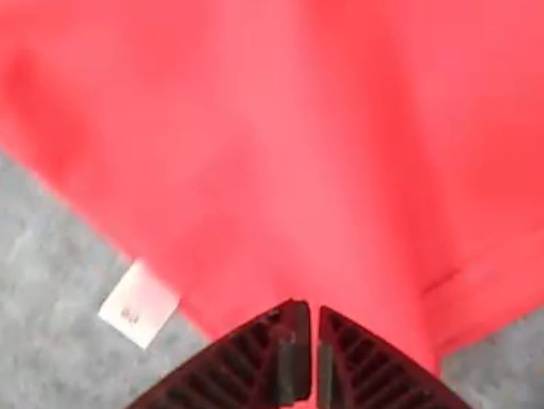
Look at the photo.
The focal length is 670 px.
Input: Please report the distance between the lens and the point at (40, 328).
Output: 21.8cm.
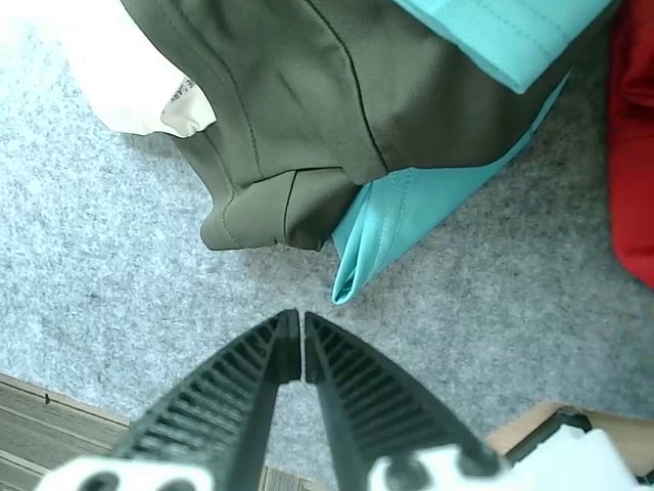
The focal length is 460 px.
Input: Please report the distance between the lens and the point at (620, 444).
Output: 20.7cm.
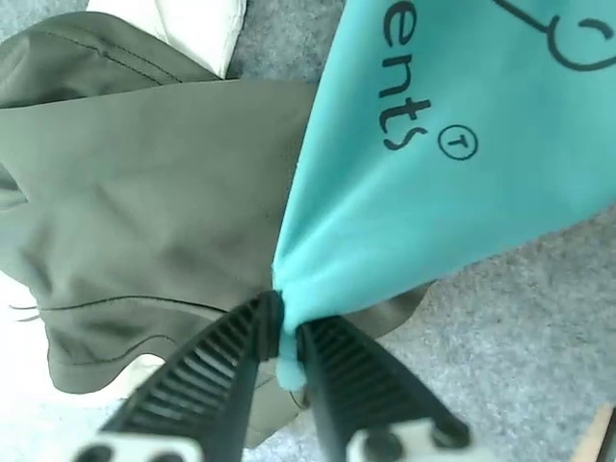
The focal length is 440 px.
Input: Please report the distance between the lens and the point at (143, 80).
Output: 18.6cm.
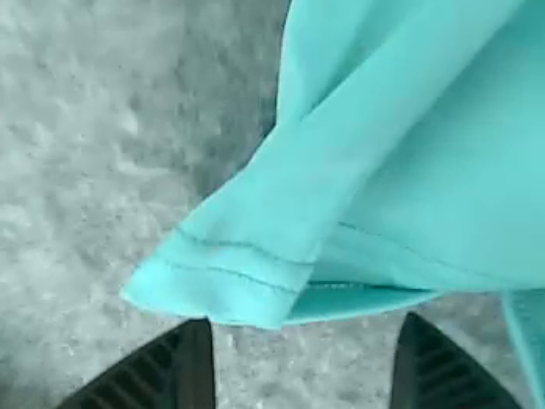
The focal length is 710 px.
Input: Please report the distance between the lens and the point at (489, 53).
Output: 13.4cm.
